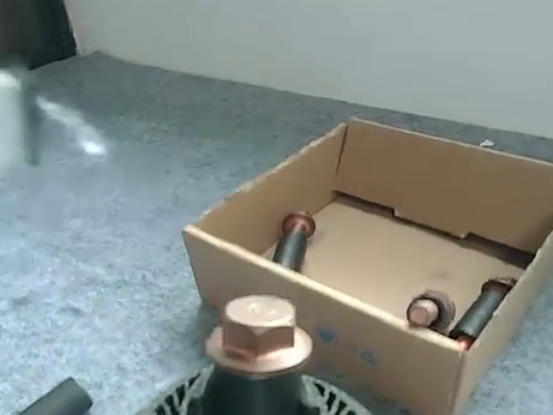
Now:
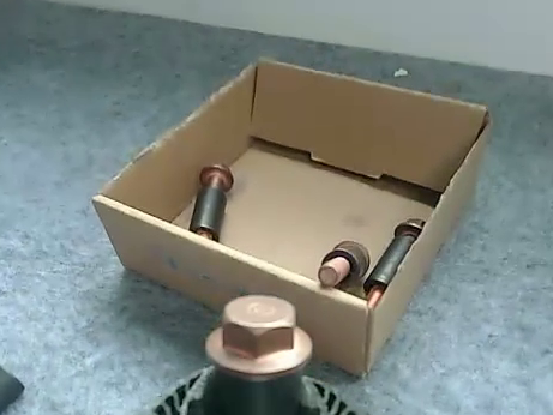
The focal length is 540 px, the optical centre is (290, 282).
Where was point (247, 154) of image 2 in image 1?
[330, 206]
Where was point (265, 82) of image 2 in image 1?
[354, 139]
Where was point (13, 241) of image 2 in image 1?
[98, 269]
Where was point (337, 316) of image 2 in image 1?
[425, 357]
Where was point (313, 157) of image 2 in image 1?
[397, 214]
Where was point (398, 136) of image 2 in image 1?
[488, 194]
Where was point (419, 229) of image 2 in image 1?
[509, 285]
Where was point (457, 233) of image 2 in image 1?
[548, 295]
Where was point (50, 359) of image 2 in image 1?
[121, 380]
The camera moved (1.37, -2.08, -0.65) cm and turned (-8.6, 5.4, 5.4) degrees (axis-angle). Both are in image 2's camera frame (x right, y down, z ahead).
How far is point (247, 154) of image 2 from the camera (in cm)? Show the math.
In image 1: (330, 206)
Lens distortion: small
With the camera's turn undone = (330, 206) rotated by (8.6, -5.4, -5.4) degrees = (268, 120)
Disparity in y = 120 - 154 = -34 px
Pixels from centre = 120 - 282 = -162 px
Depth = (focal length * move down - pixels from centre * move ahead) / disparity = (540 * (-2.08) - (-162) * (-0.65)) / (-34) = (-1123.2 - 105.3) / (-34) = -1228.5 / (-34) = 36.1 cm
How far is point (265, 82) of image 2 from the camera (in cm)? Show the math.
In image 1: (354, 139)
Lens distortion: small
With the camera's turn undone = (354, 139) rotated by (8.6, -5.4, -5.4) degrees = (287, 46)
Disparity in y = 46 - 82 = -36 px
Pixels from centre = 46 - 282 = -236 px
Depth = (focal length * move down - pixels from centre * move ahead) / disparity = (540 * (-2.08) - (-236) * (-0.65)) / (-36) = (-1123.2 - 153.4) / (-36) = -1276.6 / (-36) = 35.5 cm
